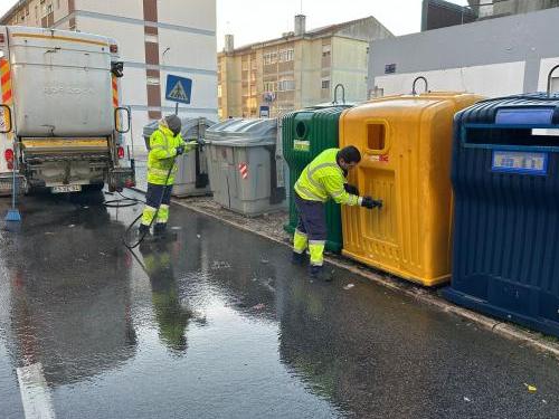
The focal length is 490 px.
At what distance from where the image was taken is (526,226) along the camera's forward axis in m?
3.69

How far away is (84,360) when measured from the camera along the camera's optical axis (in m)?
3.36

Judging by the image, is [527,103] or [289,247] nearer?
[527,103]

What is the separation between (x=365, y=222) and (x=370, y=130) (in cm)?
98

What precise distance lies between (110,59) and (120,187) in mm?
2201

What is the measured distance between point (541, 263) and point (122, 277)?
12.9 feet

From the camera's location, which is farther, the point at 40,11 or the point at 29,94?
the point at 40,11

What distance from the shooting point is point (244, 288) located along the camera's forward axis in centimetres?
490

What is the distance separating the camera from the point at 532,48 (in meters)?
12.6

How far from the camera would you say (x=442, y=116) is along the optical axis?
438cm

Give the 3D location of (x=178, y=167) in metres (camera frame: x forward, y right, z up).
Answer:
(9.71, -2.03, 0.85)

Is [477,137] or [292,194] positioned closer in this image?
[477,137]

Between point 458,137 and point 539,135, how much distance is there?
2.17 ft

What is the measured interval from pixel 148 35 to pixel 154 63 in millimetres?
1957

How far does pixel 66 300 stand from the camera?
449 centimetres

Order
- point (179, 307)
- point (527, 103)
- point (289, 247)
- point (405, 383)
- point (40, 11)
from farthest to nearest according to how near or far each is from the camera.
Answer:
point (40, 11) → point (289, 247) → point (179, 307) → point (527, 103) → point (405, 383)

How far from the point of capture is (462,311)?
13.7 ft

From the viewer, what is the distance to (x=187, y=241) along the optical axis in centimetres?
667

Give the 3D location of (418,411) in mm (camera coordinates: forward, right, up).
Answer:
(2793, 796, -1158)

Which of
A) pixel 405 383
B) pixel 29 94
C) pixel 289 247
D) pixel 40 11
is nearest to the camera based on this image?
pixel 405 383

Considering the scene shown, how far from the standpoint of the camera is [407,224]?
4635mm

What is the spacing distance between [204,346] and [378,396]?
1.34 m

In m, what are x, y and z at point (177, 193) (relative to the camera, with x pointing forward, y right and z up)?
(9.94, -2.10, 0.32)
